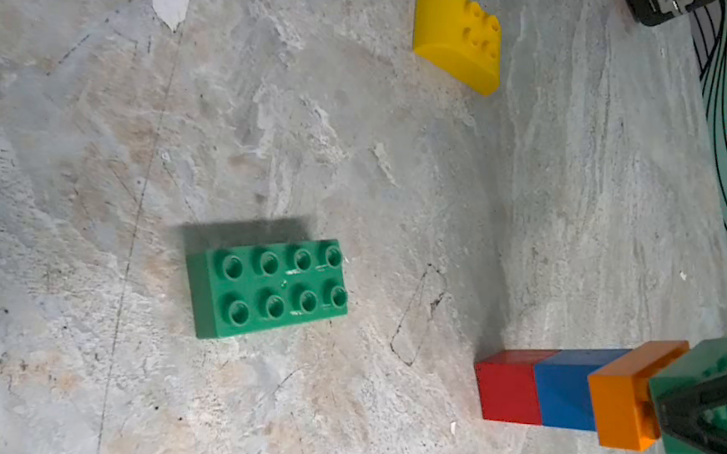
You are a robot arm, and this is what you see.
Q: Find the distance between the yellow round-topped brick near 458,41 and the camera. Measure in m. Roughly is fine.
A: 0.33 m
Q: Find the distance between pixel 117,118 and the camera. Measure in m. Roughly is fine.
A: 0.21 m
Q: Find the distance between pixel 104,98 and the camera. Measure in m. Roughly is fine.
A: 0.21 m
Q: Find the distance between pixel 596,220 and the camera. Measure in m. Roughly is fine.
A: 0.44 m
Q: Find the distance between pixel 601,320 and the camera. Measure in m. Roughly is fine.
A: 0.43 m
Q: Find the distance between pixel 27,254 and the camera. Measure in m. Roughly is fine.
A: 0.18 m
